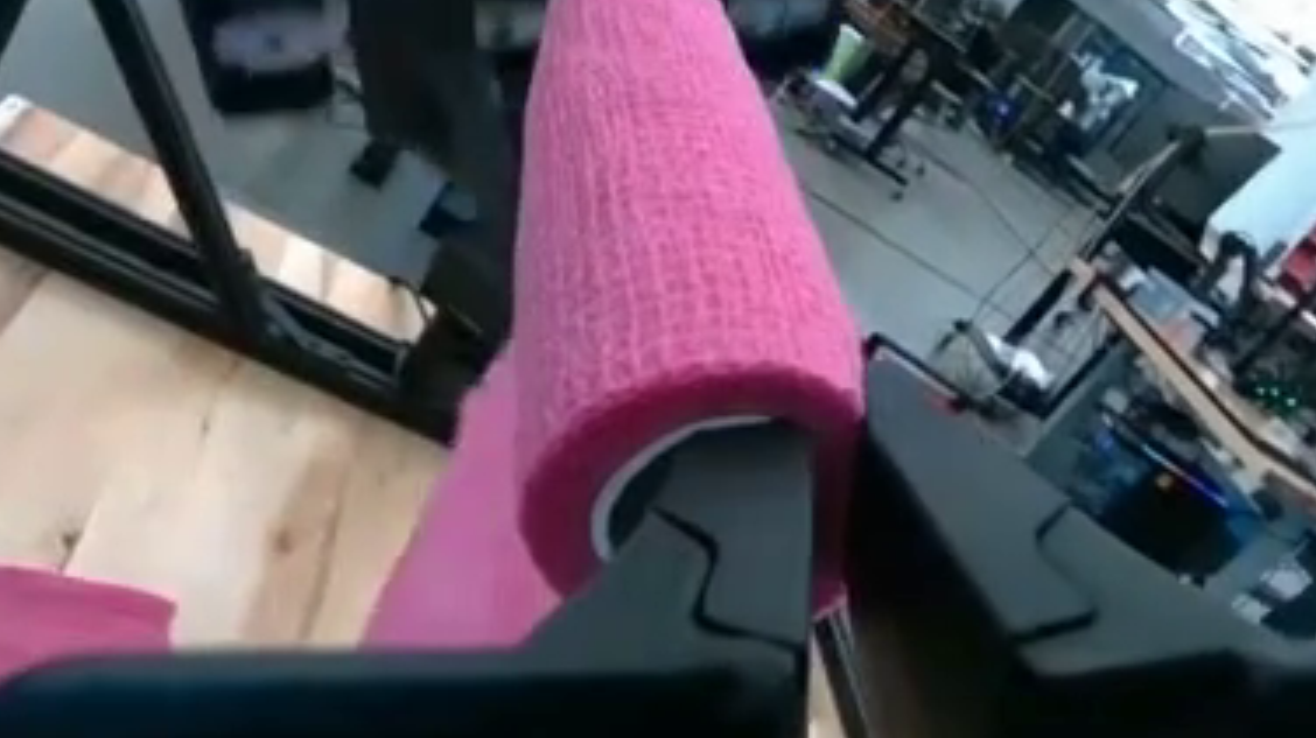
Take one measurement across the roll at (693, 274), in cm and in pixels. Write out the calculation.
Real size ≈ 3.2 cm
Endpoints: (515, 269), (830, 279)
Apparent size = √((830 - 515)² + (279 - 269)²) = 315 px
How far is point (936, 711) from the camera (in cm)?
7.0
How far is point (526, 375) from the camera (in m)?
0.103
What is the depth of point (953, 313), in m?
4.845
